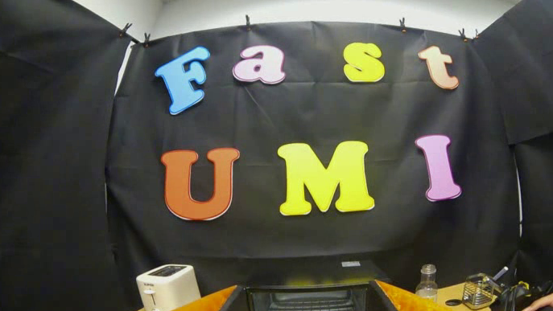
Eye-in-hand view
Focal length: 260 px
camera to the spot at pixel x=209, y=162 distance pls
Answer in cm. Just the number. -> 94.0
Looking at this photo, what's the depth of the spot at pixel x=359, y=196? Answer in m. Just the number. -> 0.873
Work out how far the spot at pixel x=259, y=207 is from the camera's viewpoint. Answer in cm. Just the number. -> 88.1
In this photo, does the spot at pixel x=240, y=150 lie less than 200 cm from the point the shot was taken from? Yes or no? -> yes
